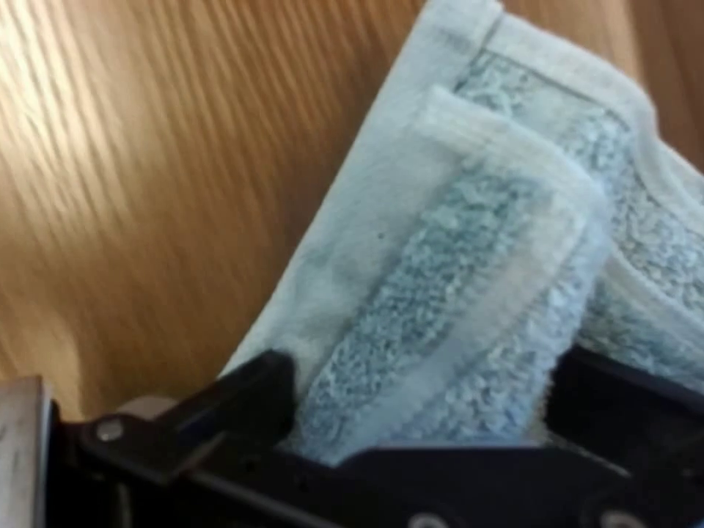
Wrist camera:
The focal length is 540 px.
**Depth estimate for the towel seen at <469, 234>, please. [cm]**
12.8 cm

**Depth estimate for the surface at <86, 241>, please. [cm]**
13.0 cm

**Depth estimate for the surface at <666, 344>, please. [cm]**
14.4 cm

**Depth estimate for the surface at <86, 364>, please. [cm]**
13.6 cm

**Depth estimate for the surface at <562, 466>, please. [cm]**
9.3 cm

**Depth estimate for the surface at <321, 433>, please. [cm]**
13.5 cm

